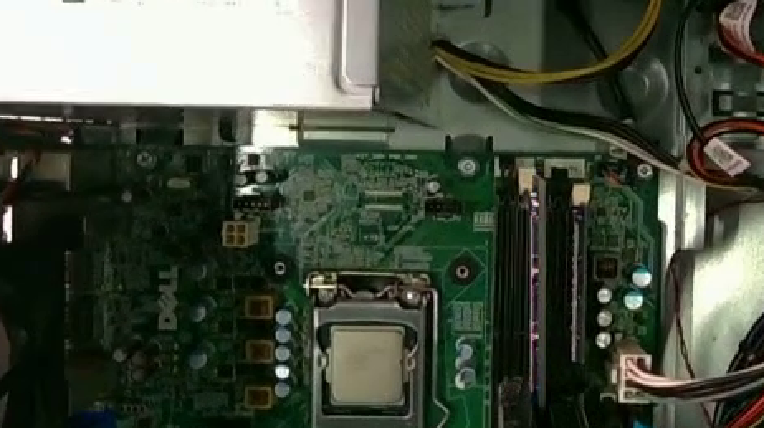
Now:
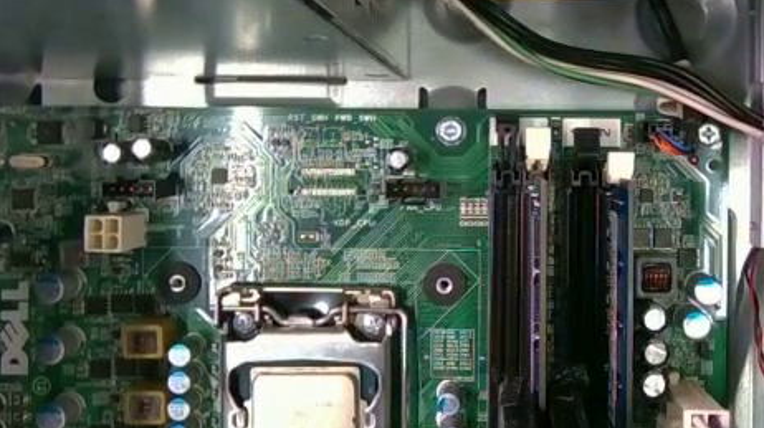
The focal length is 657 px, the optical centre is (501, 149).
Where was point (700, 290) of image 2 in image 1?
[636, 276]
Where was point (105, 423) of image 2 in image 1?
[228, 363]
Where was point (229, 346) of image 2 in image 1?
[315, 311]
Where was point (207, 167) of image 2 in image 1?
[300, 189]
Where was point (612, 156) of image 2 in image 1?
[576, 187]
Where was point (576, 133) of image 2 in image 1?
[553, 170]
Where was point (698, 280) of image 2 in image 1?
[635, 269]
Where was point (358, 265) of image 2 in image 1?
[403, 257]
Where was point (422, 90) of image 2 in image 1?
[448, 136]
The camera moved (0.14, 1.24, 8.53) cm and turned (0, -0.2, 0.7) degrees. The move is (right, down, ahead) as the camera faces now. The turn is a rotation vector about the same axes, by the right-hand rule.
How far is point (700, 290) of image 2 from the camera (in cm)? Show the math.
Match in image 1: (636, 276)
Lens distortion: small
Without the rotation = (636, 276) rotated by (0, 0.2, -0.7) degrees = (640, 274)
Shift in x = 640 − 700 = -60 px
Pixels from centre = 640 − 501 = 139 px
Depth = (focal length × move right − pixels from centre × move ahead) / shift = (657 × 0.14 − 139 × 8.53) / (-60) = (91.98 − 1185.67) / (-60) = -1093.69 / (-60) = 18.2 cm
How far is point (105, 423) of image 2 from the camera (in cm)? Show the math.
Match in image 1: (228, 363)
Lens distortion: small
Without the rotation = (228, 363) rotated by (0, 0.2, -0.7) degrees = (233, 366)
Shift in x = 233 − 105 = 128 px
Pixels from centre = 233 − 501 = -268 px
Depth = (focal length × move right − pixels from centre × move ahead) / shift = (657 × 0.14 − (-268) × 8.53) / 128 = (91.98 − (-2286.04)) / 128 = 2378.02 / 128 = 18.6 cm
